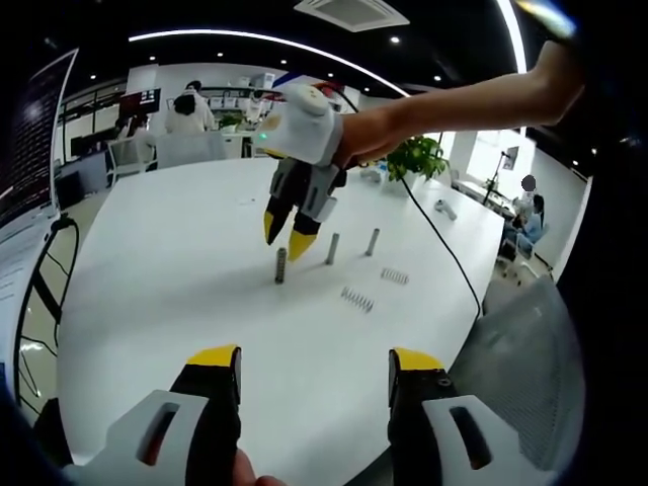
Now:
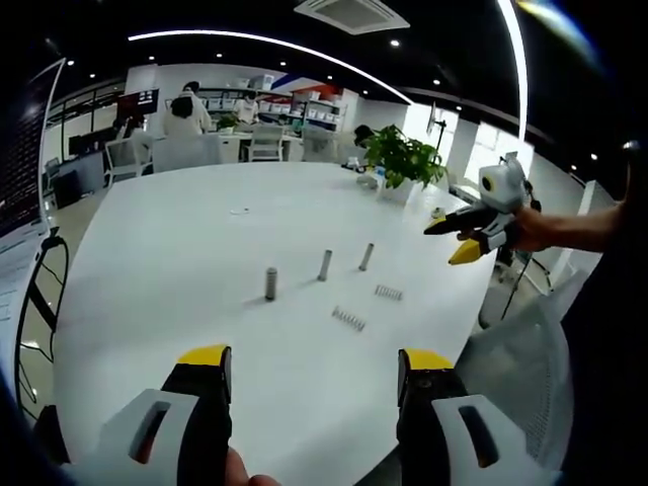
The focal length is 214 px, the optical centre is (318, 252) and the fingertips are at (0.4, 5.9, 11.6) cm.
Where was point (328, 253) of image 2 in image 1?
[335, 237]
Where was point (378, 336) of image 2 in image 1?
[385, 318]
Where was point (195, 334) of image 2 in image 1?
[204, 320]
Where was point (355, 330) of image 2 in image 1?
[363, 311]
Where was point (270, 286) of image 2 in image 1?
[280, 266]
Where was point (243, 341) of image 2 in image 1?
[252, 324]
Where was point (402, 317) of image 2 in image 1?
[408, 299]
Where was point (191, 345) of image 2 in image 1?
[201, 339]
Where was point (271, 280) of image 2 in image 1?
[281, 261]
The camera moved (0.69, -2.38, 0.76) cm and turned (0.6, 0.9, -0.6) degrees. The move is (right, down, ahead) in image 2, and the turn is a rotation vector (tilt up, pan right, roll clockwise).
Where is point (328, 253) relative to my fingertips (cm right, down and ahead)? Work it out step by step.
In image 1: (335, 237)
Lens distortion: small
Without the rotation = (335, 237) rotated by (-0.6, -0.9, 0.6) degrees = (332, 239)
Disparity in y = 239 - 253 = -14 px
Pixels from centre = 239 - 252 = -13 px
Depth = (focal length · move down - pixels from centre · move ahead) / disparity = (214 · (-2.38) - (-13) · 0.76) / (-14) = (-509.32 - (-9.88)) / (-14) = -499.44 / (-14) = 35.7 cm
Right of the camera = (x - centre x) · depth / focal length = (328 - 318) · 35.7 / 214 = 1.7 cm
Down from the camera = (y - centre y) · depth / focal length = (253 - 252) · 35.7 / 214 = 0.2 cm
Offset = (right, down, depth) - fingertips = (1.7, 0.2, 35.7) - (0.4, 5.9, 11.6) = (1.3, -5.7, 24.1) cm
Is that point where the fingertips would close? no
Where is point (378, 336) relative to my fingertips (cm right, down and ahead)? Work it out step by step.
In image 1: (385, 318)
Lens distortion: too large to triangulate
Depth ≈ 29.2 cm
Right of the camera ≈ 8.8 cm
Down from the camera ≈ 12.5 cm
Offset = (right, down, depth) - fingertips = (8.8, 12.5, 29.2) - (0.4, 5.9, 11.6) = (8.4, 6.6, 17.6) cm
Is that point where the fingertips would close? no
